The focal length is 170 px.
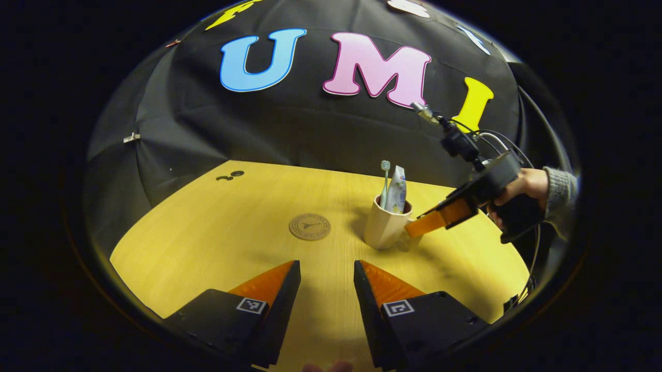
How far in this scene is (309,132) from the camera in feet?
1.820

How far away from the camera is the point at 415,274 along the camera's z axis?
0.795ft

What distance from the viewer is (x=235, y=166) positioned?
617mm

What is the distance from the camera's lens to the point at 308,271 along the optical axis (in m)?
0.238

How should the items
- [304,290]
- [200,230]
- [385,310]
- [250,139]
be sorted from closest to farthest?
[385,310], [304,290], [200,230], [250,139]

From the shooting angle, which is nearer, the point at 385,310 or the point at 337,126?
the point at 385,310

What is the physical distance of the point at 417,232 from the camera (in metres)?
0.265

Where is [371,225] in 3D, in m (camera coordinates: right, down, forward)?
(0.078, 0.078, 0.304)

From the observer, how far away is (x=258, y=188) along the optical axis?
46.9cm

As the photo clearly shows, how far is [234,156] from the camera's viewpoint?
2.092ft

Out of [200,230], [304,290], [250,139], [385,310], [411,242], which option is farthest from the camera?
[250,139]

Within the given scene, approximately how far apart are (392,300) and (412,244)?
0.292m

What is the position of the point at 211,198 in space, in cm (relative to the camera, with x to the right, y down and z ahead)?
(-33.5, 2.8, 38.0)

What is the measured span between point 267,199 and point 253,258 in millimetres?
214

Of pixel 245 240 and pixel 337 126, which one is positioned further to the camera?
pixel 337 126

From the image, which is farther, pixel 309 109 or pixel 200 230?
pixel 309 109

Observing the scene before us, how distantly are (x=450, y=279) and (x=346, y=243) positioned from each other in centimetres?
25.0

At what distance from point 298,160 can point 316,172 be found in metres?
0.094

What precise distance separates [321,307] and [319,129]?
563mm

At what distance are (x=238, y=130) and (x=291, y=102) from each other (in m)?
0.261

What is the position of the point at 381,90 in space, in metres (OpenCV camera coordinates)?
(0.165, -0.360, 0.423)

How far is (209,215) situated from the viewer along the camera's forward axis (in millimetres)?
315

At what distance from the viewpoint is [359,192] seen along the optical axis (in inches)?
20.62
